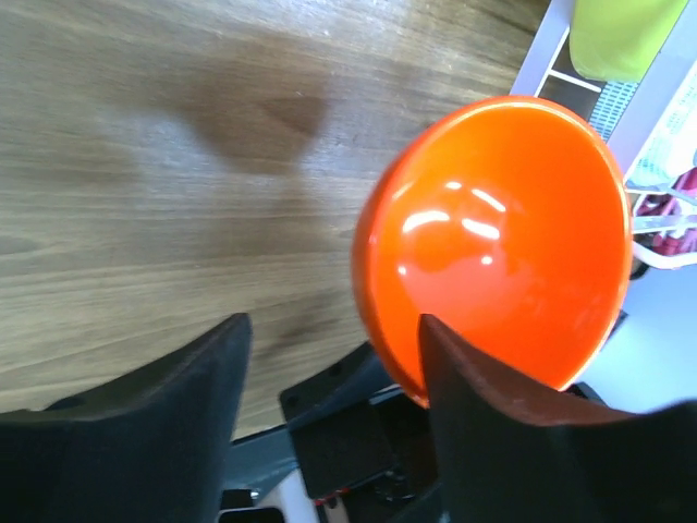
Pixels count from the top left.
1. Estimate depth: point (255, 356). In centimeters, please. Tell me briefly.
Relative to the camera, point (255, 356) sits at a depth of 27.9 cm.
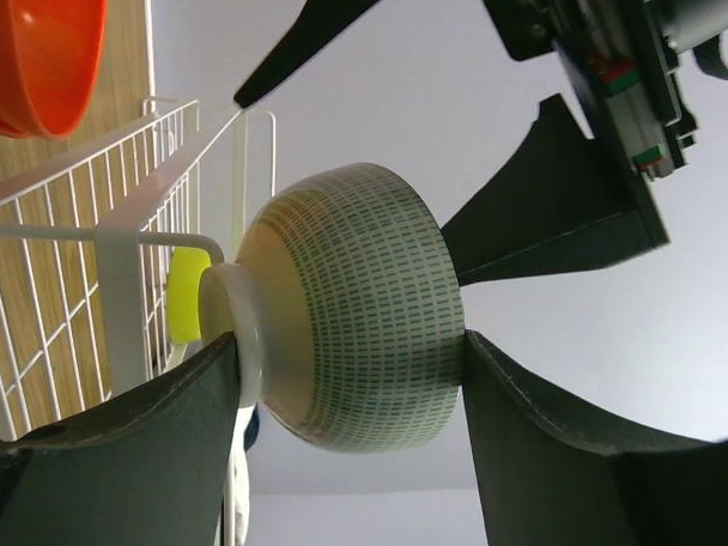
2. Estimate depth: point (725, 102). In centimeters, please. Tell me briefly.
Relative to the camera, point (725, 102) sits at a depth of 63.0 cm.
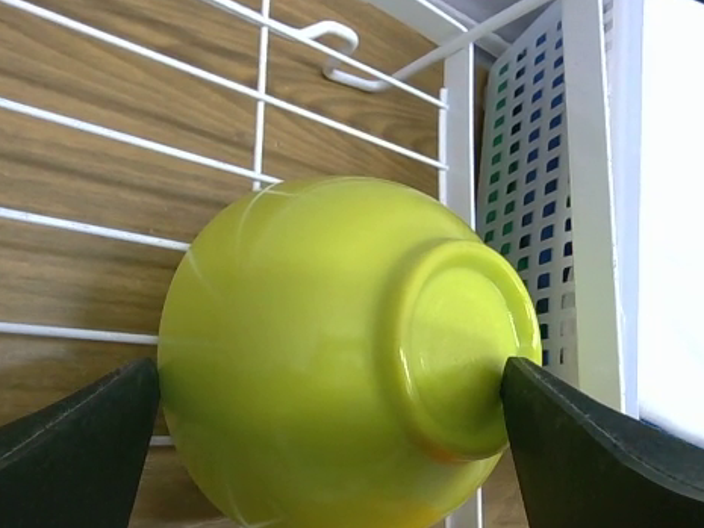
3. Estimate depth: point (489, 260). In centimeters, please. Tell me briefly.
Relative to the camera, point (489, 260) sits at a depth of 13.8 cm.
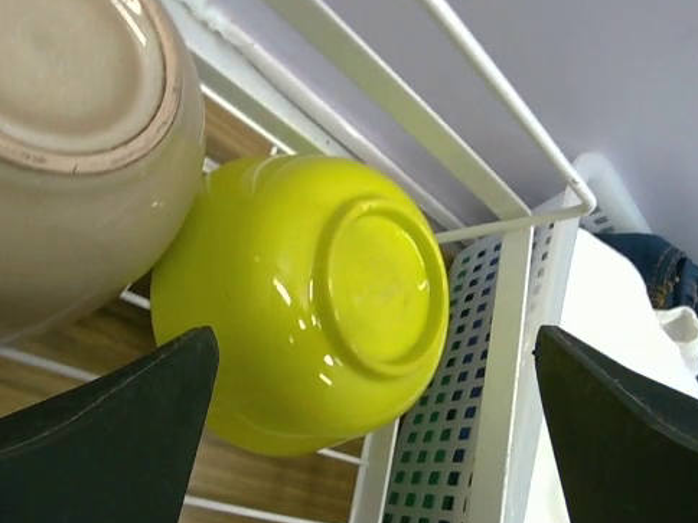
4. Estimate depth: point (198, 412). In centimeters, please. Tell me briefly.
Relative to the camera, point (198, 412) sits at a depth of 14.0 cm.
